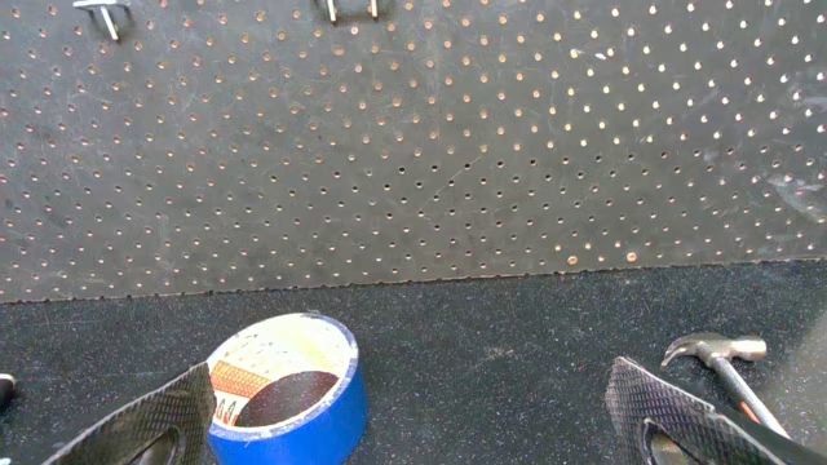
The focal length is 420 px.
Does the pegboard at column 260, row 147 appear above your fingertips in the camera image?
yes
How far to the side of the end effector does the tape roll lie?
87mm to the left
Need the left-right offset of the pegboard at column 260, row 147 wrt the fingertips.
122mm to the left
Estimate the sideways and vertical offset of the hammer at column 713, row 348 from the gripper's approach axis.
189mm to the right / 114mm down
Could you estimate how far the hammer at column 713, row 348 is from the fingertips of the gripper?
~257mm
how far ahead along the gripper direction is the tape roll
~133mm
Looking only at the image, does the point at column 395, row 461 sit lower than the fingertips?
yes
